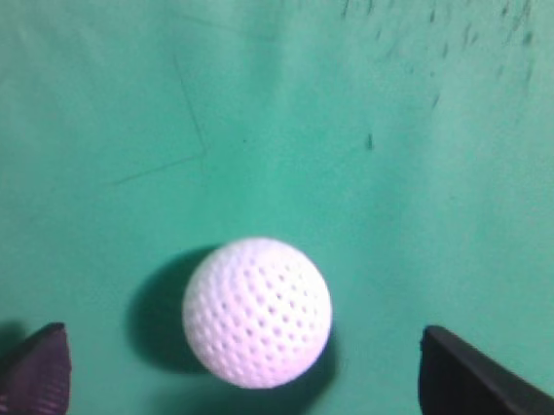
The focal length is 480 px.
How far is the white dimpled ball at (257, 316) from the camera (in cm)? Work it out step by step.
Actual size ≈ 4.0 cm
Edge pixels: (257, 238), (257, 388)
Apparent size = 388 - 238 = 150 px
Distance from the camera = focal length · actual size / apparent size = 480 · 4.0 / 150 = 12.8 cm
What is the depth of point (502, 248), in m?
0.148
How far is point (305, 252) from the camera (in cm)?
14.9
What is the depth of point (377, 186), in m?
0.144
